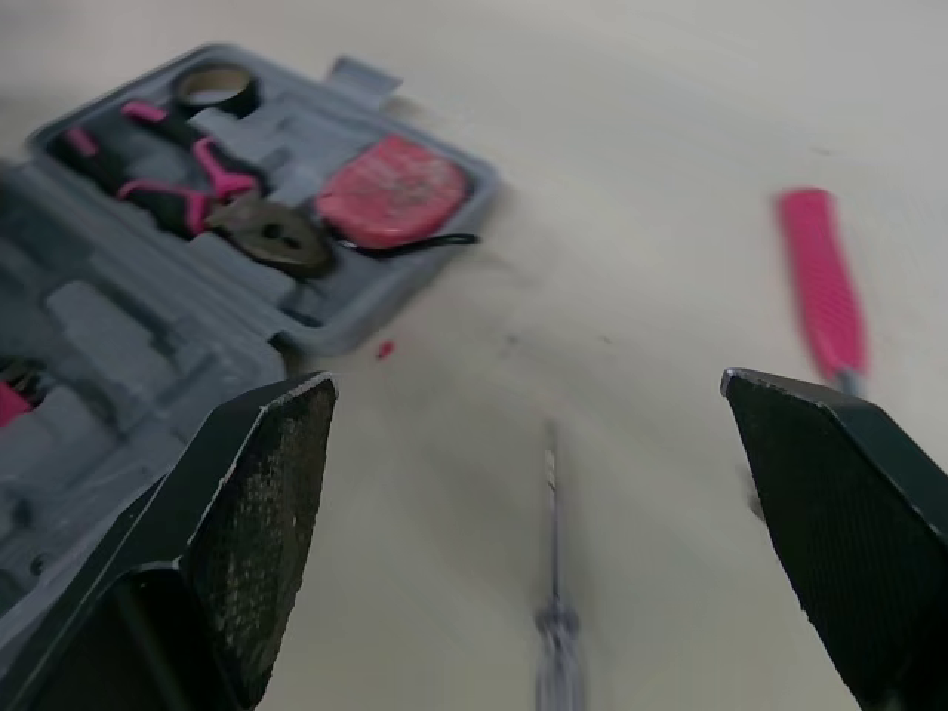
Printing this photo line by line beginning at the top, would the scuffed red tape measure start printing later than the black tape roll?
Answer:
Yes
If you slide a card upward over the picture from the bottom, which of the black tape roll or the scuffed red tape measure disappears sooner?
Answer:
The scuffed red tape measure
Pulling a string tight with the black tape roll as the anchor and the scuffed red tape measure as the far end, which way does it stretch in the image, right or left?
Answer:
Right
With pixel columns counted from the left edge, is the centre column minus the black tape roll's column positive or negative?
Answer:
Positive
